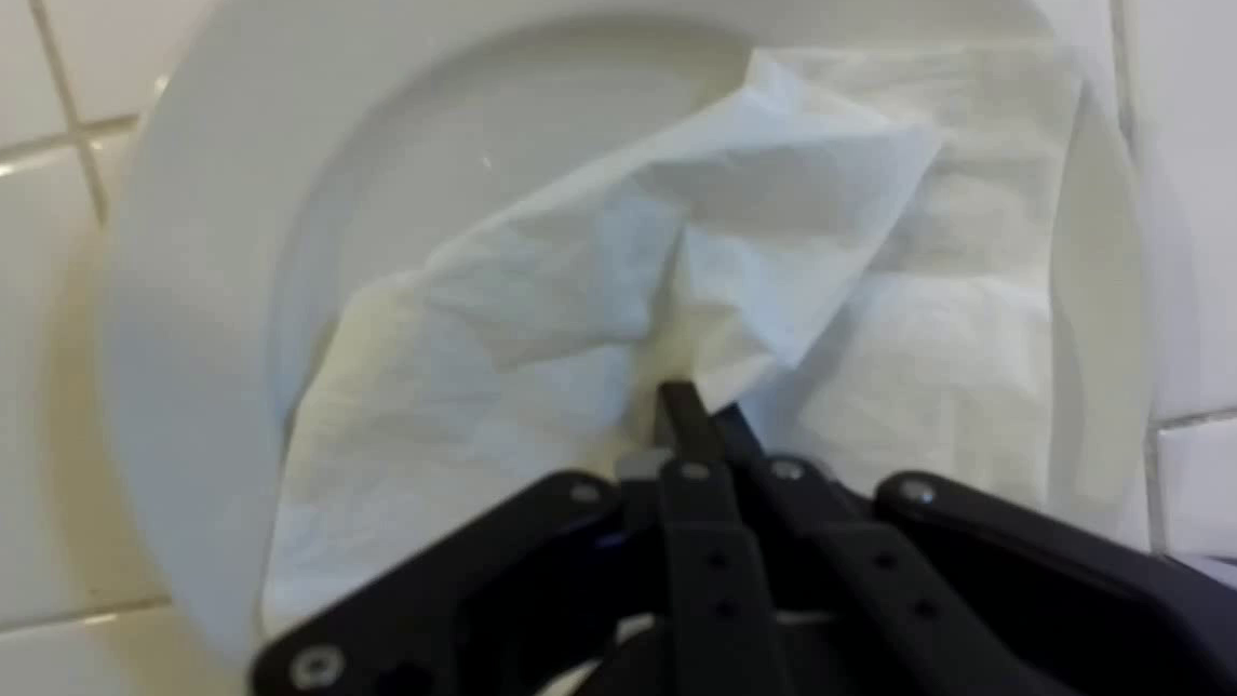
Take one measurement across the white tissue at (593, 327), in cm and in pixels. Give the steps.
True size ~ 16.3 cm
Opposite edges: (313, 382), (1049, 239)
Size in the image = sqrt((1049 - 313)**2 + (382 - 239)**2) = 750 px
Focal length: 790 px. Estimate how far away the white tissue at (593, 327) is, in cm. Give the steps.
Distance = focal length * true size / size in the image = 790 * 16.3 / 750 = 17.2 cm
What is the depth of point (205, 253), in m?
0.173
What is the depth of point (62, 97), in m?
0.177
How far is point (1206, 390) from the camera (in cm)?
17.8
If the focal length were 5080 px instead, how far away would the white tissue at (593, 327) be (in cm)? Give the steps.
Distance = focal length * true size / size in the image = 5080 * 16.3 / 750 = 110.4 cm
